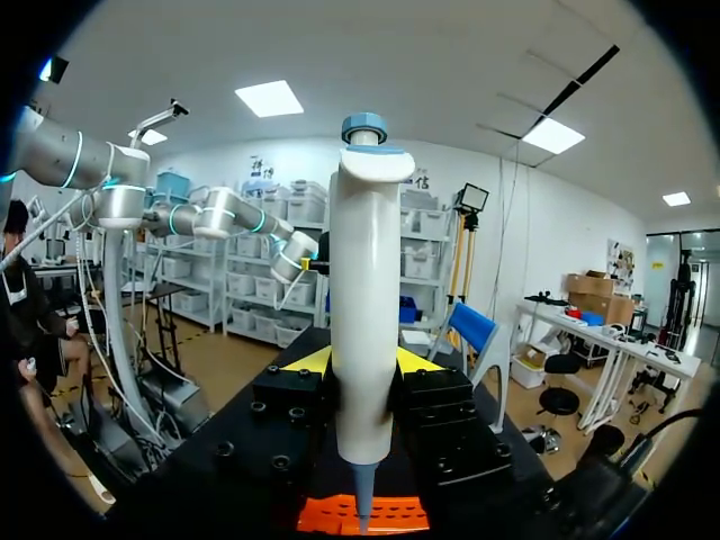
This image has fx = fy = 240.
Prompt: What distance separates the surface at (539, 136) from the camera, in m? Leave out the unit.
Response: 1.78

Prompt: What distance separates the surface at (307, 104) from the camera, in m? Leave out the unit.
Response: 2.04

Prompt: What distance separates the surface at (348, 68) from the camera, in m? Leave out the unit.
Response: 1.47

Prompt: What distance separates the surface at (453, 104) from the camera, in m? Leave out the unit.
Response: 1.77

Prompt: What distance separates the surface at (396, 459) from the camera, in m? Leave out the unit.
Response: 0.33

